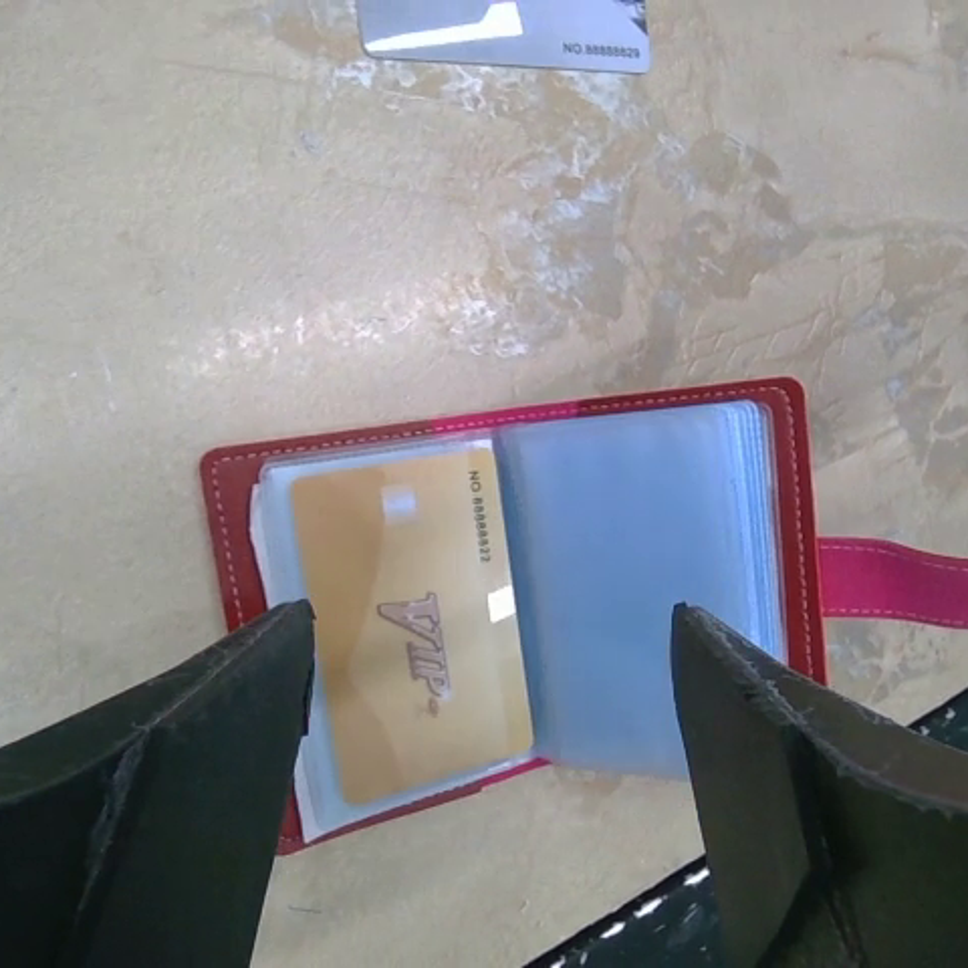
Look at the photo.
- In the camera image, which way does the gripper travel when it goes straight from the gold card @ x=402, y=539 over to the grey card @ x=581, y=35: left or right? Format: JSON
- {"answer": "right"}
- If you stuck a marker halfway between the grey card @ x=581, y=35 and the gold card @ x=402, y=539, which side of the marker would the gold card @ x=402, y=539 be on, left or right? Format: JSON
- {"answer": "left"}
